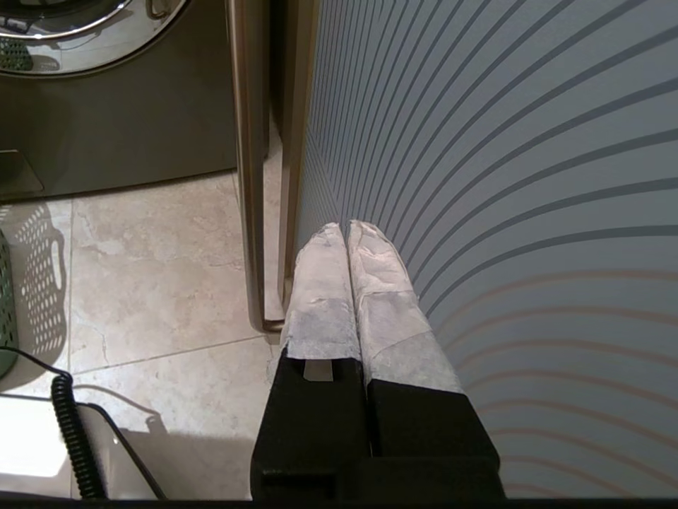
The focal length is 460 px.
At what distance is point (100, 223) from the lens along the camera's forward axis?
2.835 ft

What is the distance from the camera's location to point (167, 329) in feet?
2.532

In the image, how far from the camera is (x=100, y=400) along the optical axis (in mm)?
692

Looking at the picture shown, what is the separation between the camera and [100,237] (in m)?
0.850

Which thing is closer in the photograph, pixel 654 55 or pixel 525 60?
pixel 654 55

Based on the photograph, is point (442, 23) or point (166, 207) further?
point (166, 207)

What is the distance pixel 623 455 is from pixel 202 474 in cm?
61.2

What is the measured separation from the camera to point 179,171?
0.904 metres

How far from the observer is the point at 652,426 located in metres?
0.170

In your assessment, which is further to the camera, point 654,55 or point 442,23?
point 442,23

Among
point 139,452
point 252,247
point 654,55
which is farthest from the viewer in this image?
point 139,452

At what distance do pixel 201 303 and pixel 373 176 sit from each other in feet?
1.873

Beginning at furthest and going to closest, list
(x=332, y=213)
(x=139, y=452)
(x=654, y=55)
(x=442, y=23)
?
(x=139, y=452) → (x=332, y=213) → (x=442, y=23) → (x=654, y=55)

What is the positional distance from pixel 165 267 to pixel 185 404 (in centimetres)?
26.2

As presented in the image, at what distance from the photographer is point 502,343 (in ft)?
0.757

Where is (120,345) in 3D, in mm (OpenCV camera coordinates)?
(-369, 153, 745)

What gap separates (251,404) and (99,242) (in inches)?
17.02

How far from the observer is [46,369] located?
2.306ft

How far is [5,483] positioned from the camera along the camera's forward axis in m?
0.413

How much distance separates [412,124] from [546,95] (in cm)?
9.7

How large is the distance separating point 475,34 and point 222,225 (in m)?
0.764

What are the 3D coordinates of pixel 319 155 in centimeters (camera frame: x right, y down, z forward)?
(-1.9, -9.1, 42.3)

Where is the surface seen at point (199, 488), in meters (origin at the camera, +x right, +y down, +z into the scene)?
(-0.201, 0.336, 0.642)
